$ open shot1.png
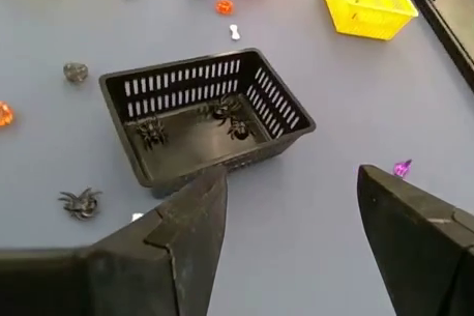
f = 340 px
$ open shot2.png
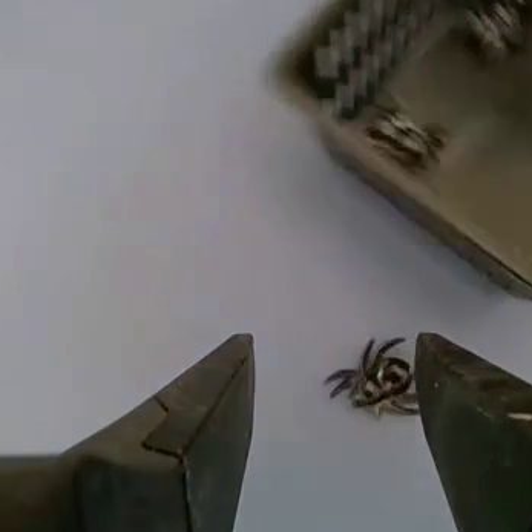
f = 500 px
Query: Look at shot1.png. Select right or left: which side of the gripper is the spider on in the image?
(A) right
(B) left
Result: (B) left
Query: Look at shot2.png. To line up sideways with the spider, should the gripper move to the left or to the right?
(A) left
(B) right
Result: (B) right
